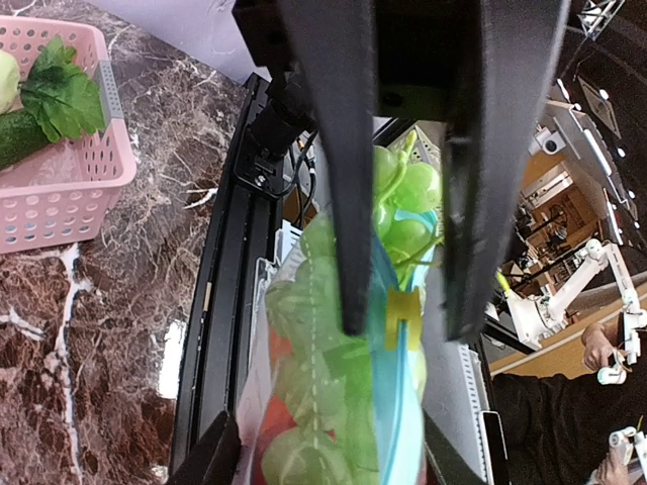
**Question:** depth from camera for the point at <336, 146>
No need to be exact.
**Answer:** 2 inches

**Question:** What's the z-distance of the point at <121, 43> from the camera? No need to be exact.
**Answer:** 15 inches

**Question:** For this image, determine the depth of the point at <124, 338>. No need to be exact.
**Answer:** 9 inches

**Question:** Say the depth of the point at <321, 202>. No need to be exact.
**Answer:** 20 inches

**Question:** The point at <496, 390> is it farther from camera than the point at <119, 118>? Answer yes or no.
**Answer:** yes

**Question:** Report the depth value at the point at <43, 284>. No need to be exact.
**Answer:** 8 inches

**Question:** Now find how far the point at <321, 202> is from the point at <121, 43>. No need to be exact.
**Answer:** 15 inches

